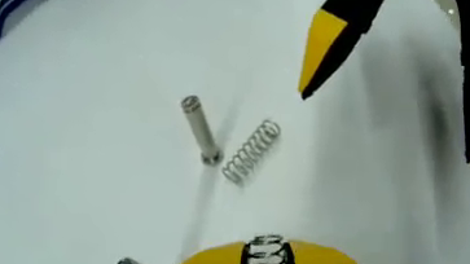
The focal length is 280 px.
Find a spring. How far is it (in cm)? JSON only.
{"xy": [246, 158], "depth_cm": 19.0}
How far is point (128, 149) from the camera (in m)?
0.22
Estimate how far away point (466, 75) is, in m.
0.12
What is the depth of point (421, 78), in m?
0.24
